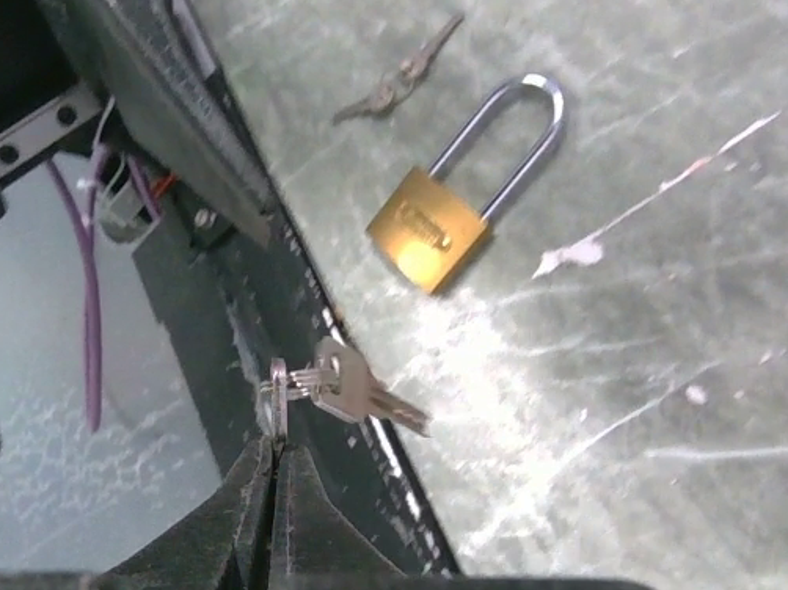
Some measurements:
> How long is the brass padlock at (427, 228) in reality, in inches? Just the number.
4.6
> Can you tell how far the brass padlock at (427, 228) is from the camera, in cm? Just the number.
35.0
